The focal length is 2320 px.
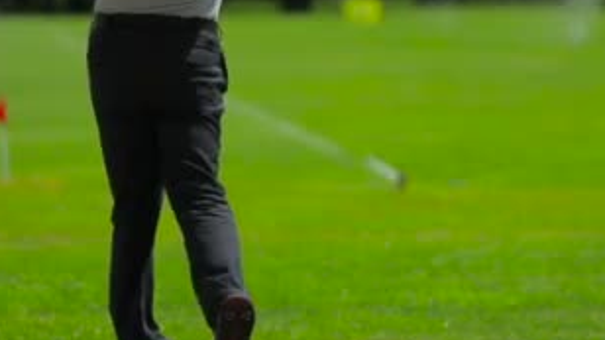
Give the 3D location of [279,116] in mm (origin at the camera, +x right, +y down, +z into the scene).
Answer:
(-334, -784, 34257)

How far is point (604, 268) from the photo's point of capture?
14.7 m

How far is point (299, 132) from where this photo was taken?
3076 cm

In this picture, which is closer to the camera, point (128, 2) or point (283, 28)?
point (128, 2)

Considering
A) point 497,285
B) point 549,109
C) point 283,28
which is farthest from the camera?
point 283,28

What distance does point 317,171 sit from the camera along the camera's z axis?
79.2 feet

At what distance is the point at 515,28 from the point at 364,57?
23.9 meters

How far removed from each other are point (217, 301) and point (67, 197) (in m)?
13.8

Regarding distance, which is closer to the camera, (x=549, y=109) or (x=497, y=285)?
(x=497, y=285)

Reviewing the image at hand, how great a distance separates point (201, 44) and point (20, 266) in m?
7.43

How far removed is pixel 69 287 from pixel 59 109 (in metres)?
22.7

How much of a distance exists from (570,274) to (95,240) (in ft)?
13.6

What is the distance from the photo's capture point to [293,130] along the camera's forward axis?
31132 mm

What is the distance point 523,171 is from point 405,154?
291 centimetres

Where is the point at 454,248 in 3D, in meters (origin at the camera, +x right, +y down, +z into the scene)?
(1.06, 0.54, 16.06)

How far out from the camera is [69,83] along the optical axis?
43203 mm

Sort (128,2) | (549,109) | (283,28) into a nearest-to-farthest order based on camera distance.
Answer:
(128,2) → (549,109) → (283,28)

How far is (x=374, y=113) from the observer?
35.0 meters

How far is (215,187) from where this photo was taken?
25.4 ft

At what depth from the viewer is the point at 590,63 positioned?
170 feet

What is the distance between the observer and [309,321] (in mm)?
11809

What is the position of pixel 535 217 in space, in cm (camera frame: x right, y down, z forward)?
(190, 39, 1890)

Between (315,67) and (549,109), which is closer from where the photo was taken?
(549,109)
